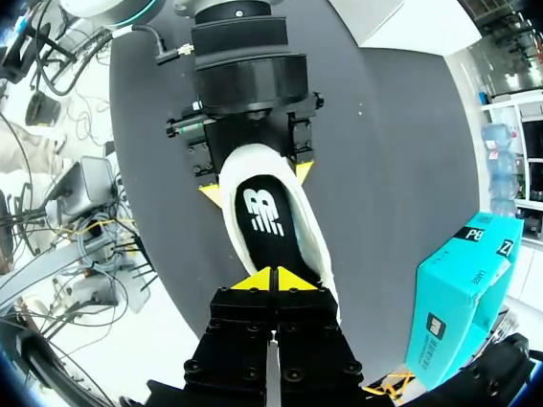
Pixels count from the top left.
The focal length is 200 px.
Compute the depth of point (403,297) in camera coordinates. Roughly 30.7 cm.
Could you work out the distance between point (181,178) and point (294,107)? Roughly 16.0 cm.
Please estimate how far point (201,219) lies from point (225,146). Roughly 9.6 cm.
